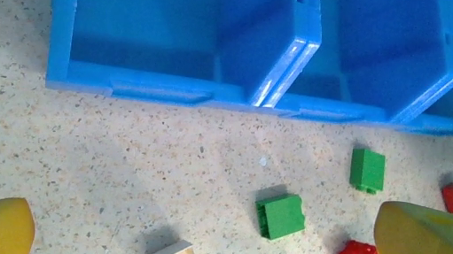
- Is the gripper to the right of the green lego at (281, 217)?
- no
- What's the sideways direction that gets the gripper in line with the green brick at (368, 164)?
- right
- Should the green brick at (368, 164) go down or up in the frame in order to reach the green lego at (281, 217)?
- down
